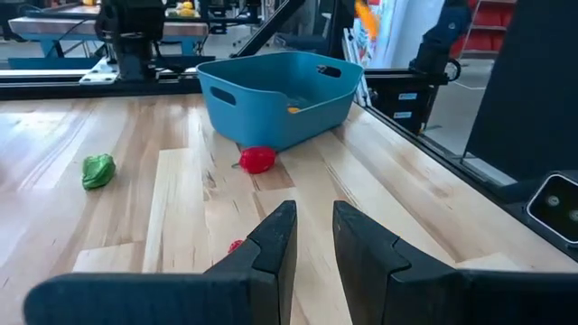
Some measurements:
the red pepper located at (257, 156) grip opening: 3.5 cm
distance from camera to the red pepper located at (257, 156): 29.9 cm
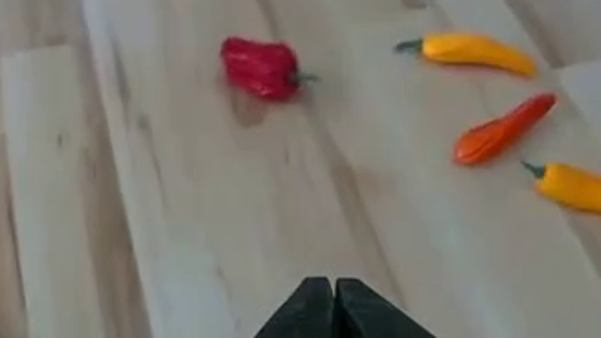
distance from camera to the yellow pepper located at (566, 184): 25.6 cm
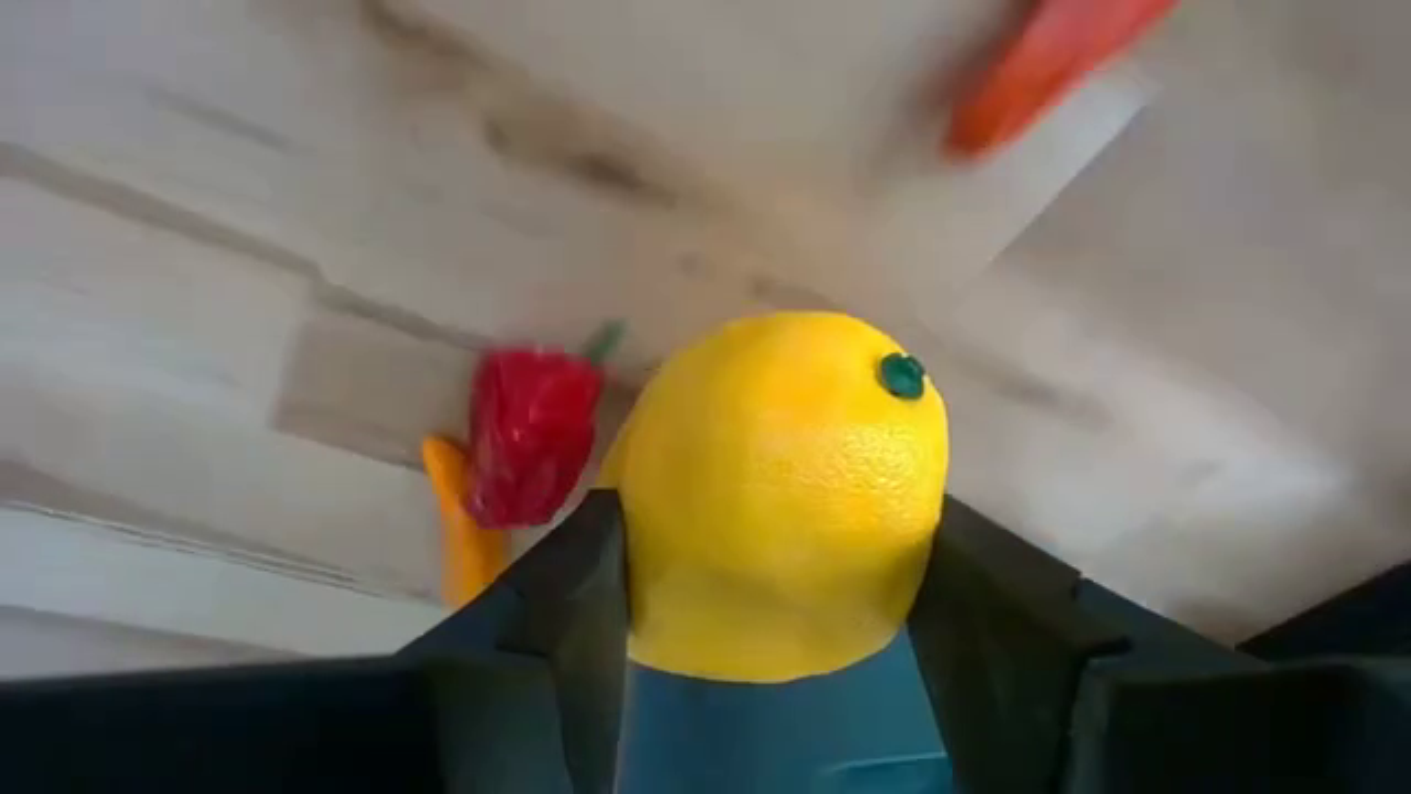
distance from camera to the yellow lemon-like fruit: 8.7 cm
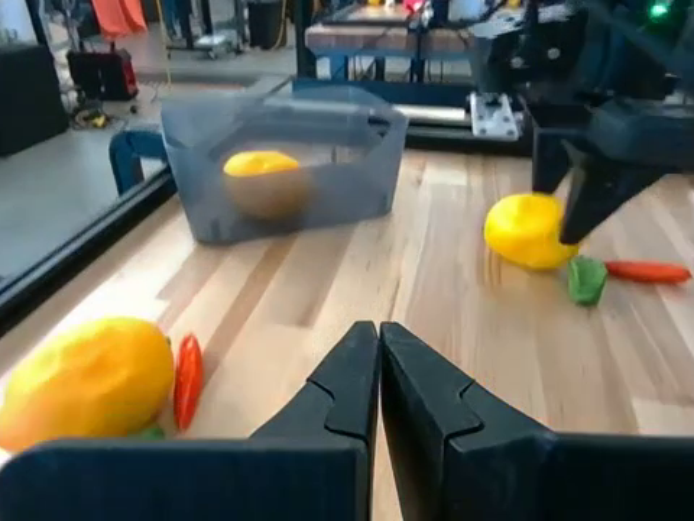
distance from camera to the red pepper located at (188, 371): 25.2 cm
